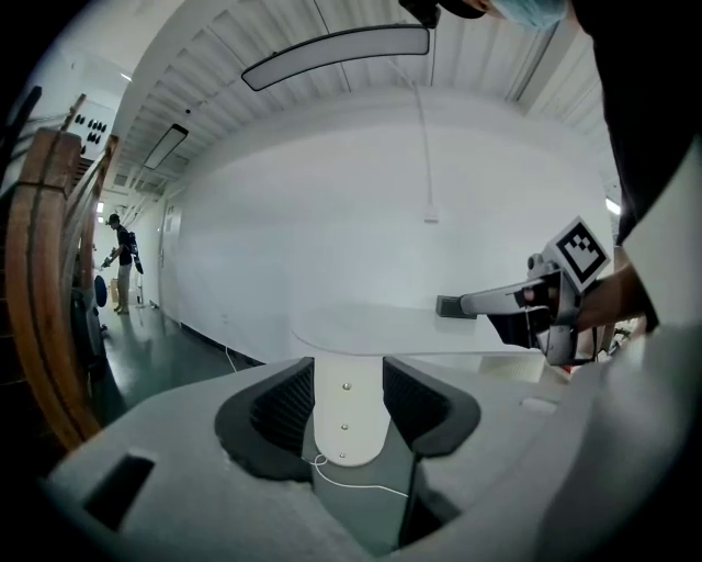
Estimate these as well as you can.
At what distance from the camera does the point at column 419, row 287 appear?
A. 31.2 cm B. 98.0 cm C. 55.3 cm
B.
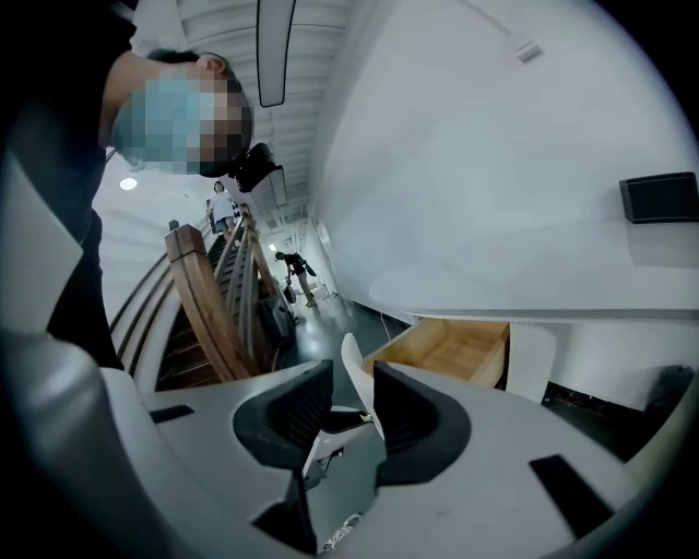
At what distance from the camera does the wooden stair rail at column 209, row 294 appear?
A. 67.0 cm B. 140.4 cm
A.
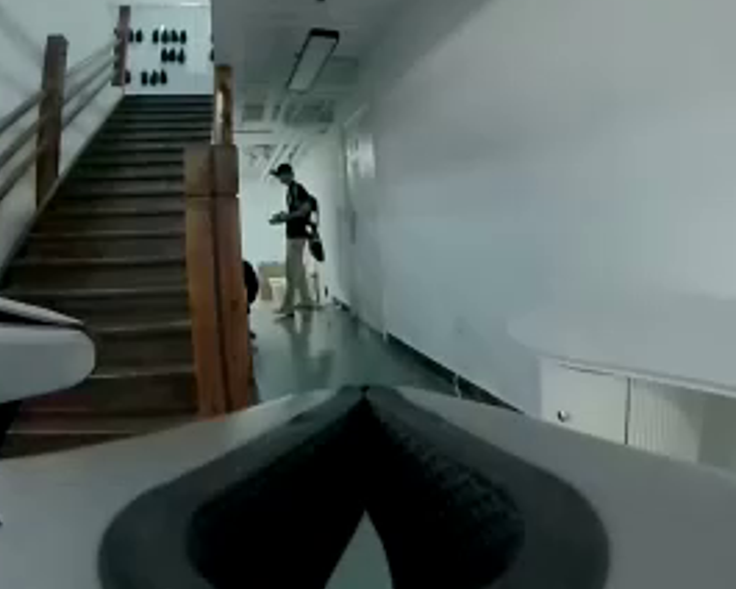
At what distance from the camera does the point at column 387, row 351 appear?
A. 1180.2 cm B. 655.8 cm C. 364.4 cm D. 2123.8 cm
C.
